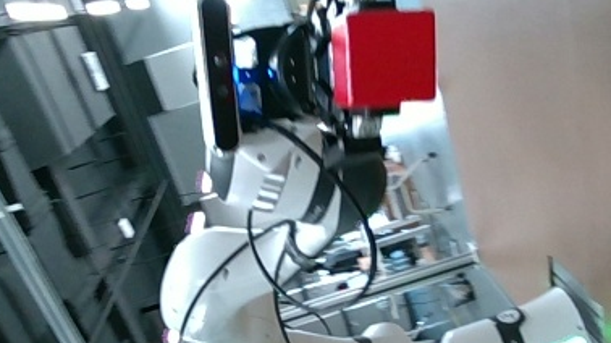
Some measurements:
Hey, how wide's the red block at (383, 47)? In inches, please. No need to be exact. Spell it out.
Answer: two inches
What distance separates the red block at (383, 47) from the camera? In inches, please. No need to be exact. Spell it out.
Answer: fourteen inches
